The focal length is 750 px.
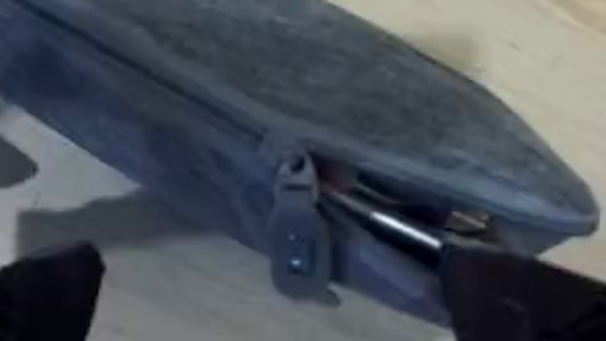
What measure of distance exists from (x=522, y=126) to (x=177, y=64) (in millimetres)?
120

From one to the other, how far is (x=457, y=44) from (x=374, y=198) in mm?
112

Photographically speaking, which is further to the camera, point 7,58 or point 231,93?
point 7,58

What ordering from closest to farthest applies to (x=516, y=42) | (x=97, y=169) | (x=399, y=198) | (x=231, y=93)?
(x=231, y=93) → (x=399, y=198) → (x=97, y=169) → (x=516, y=42)

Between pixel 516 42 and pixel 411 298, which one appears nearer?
pixel 411 298

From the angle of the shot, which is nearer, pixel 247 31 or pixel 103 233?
pixel 247 31

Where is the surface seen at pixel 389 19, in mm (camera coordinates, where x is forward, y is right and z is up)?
(299, 33, 59)

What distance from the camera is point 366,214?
217 mm

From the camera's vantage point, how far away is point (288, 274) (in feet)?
0.707

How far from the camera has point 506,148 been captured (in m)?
0.236

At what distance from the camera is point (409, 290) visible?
0.227 meters

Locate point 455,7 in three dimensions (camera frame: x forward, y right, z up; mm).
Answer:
(303, 59, 64)

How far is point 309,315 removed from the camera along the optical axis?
0.304 m

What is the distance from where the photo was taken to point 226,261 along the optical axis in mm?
296

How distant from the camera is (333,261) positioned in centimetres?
22.3

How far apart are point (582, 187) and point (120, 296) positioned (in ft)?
0.564

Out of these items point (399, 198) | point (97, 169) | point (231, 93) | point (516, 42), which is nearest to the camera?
point (231, 93)

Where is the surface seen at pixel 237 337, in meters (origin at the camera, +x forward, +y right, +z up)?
(0.299, -0.027, -0.068)

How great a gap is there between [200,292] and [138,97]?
117 mm

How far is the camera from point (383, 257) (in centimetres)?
22.2

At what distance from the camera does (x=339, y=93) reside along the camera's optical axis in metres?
0.216

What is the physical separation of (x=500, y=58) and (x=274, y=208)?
0.147 metres

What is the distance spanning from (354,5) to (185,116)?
12.0cm
